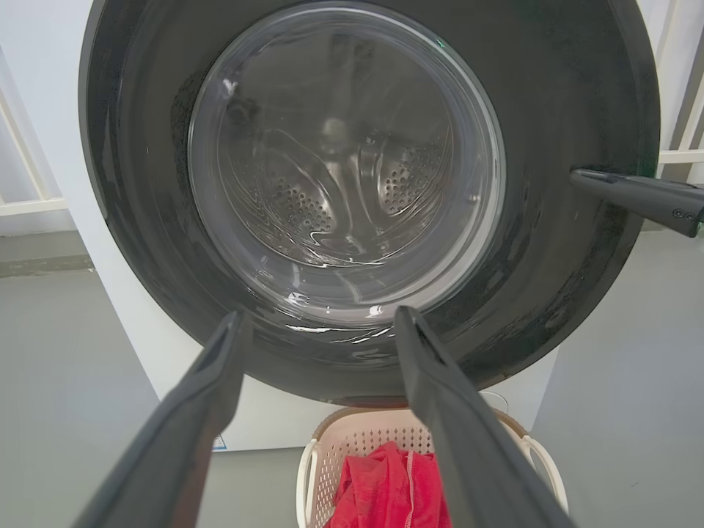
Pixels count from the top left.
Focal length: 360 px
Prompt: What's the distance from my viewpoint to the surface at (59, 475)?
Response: Its depth is about 56 cm.

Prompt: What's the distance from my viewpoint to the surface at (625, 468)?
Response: Its depth is about 54 cm.

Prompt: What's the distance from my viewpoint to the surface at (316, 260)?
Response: Its depth is about 43 cm.

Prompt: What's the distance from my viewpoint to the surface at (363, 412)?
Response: Its depth is about 50 cm.

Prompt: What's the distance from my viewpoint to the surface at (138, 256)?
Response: Its depth is about 35 cm.

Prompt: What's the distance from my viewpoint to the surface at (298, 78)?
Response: Its depth is about 33 cm.

